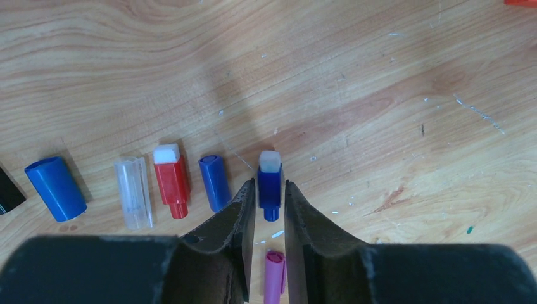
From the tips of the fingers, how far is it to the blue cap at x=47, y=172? 4.3 in
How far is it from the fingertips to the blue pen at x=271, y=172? 0.6 in
